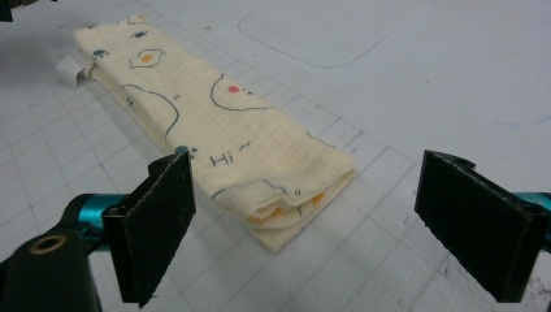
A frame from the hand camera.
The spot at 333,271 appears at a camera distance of 137 millimetres.
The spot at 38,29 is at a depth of 359 millimetres.
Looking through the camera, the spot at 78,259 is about 53 millimetres away.
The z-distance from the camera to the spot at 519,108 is 186 millimetres.
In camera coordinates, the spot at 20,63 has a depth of 307 millimetres.
